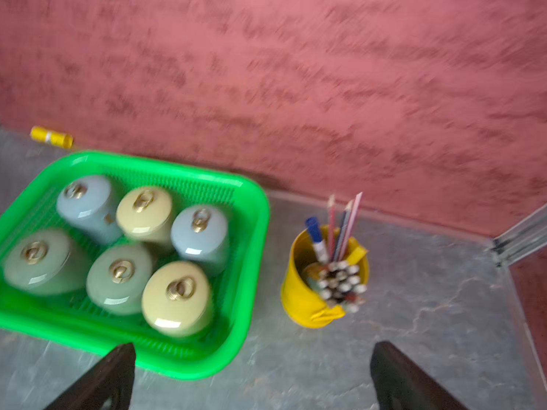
Query: How far in front of the end effector tip, along its axis, is the yellow pen bucket at pixel (x=308, y=311)? Tell me briefly.
Result: 17.4 cm.
Query: What is the lateral distance, with direction, from the gripper tips to the yellow pen bucket at pixel (x=308, y=311)? Answer in a sentence.
Result: It comes to 7.5 cm to the right.
